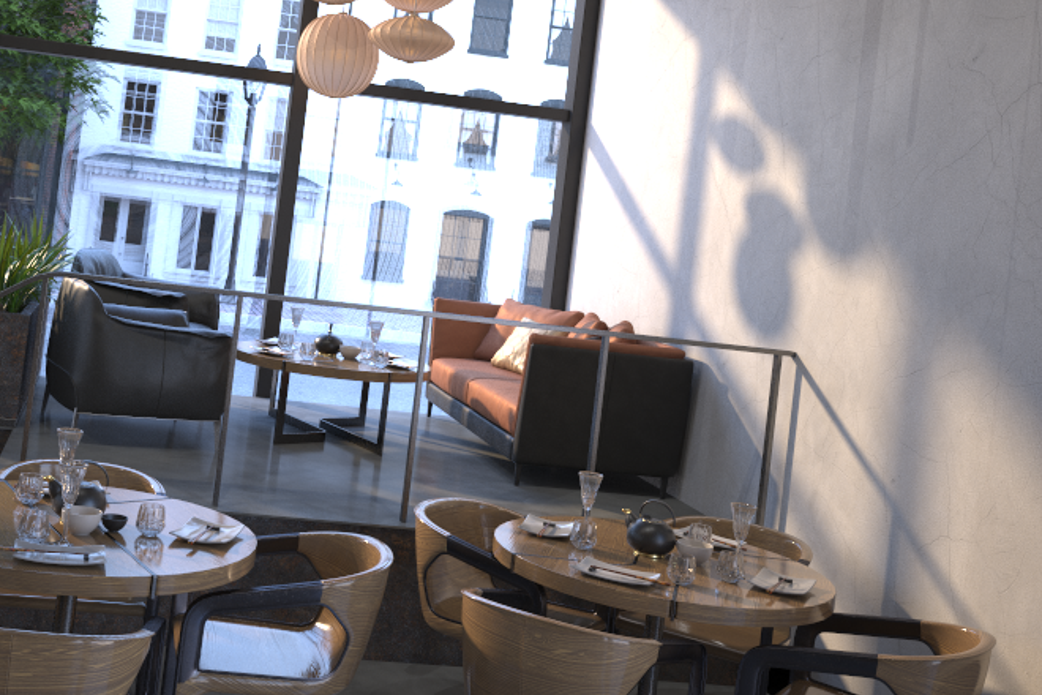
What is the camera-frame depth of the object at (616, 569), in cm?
424.2
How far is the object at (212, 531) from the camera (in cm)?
413.0
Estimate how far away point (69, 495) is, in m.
3.83
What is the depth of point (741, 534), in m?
4.42
